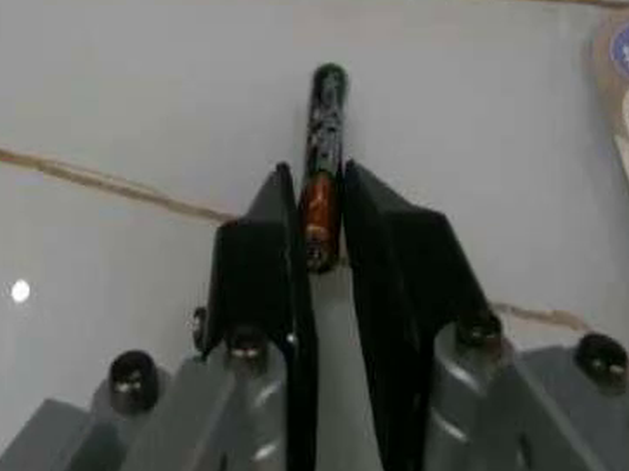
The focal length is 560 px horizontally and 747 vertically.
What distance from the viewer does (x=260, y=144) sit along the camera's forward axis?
0.465 ft

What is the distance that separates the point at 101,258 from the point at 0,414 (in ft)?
0.104

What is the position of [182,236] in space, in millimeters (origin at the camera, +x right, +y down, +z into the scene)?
(-31, 0, 127)

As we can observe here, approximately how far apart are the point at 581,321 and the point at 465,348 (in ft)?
0.167

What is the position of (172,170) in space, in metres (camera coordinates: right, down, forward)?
(-0.036, -0.012, 0.136)

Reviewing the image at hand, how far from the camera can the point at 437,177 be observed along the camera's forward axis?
141 mm

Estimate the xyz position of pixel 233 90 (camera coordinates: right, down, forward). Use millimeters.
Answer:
(-22, -30, 150)

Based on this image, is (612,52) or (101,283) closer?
(101,283)

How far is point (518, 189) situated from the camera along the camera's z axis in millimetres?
140

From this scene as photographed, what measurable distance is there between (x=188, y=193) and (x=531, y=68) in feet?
0.324

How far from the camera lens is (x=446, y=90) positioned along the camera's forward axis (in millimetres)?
155

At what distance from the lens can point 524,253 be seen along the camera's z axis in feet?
0.432

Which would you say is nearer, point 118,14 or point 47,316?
point 47,316

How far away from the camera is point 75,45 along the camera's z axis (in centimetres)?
15.4

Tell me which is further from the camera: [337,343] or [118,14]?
[118,14]

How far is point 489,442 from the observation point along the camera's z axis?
0.084m

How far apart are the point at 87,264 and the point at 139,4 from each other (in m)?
0.072

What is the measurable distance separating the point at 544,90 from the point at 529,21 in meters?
0.022

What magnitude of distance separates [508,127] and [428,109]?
0.067ft

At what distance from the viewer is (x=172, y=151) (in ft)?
0.456

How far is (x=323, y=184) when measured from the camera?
5.01 inches
